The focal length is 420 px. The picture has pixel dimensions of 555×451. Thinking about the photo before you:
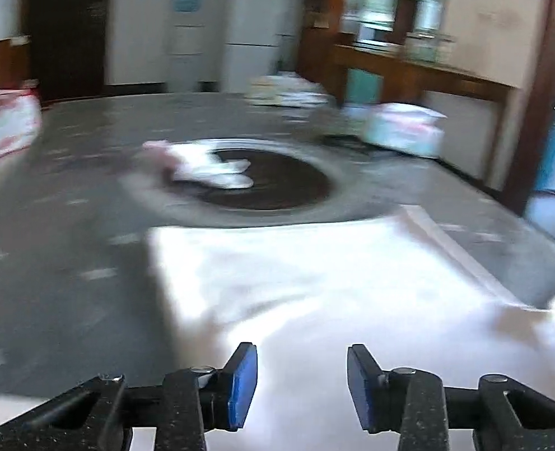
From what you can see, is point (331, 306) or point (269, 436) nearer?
point (269, 436)

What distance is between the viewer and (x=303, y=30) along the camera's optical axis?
4.264m

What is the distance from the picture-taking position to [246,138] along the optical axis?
70.5cm

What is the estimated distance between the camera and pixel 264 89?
1000 millimetres

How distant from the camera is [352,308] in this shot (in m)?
0.310

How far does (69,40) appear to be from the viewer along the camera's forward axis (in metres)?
3.624

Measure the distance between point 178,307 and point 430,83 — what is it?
183.3cm

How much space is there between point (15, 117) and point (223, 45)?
2361 mm

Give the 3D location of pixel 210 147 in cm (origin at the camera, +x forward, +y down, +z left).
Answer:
(58.7, -11.2, 9.7)

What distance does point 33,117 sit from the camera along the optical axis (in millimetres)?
2495

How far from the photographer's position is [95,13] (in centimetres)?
358.8

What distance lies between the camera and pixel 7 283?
0.982 ft

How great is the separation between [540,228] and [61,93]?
4471mm

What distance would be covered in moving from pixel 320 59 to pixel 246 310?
13.786 ft

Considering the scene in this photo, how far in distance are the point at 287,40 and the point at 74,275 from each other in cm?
442.7

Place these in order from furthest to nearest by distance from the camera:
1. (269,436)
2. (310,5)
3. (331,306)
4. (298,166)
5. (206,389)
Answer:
(310,5), (298,166), (331,306), (269,436), (206,389)

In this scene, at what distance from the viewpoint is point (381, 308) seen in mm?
312

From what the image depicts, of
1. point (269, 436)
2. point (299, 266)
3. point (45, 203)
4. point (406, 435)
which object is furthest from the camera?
point (45, 203)

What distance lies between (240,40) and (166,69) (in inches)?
33.92

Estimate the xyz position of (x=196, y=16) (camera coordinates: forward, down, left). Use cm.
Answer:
(387.3, -216.6, 85.4)

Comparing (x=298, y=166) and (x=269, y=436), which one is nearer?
(x=269, y=436)

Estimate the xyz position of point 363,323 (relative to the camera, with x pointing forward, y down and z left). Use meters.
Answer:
(0.295, 0.072, -0.063)

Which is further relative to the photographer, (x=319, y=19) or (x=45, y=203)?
(x=319, y=19)
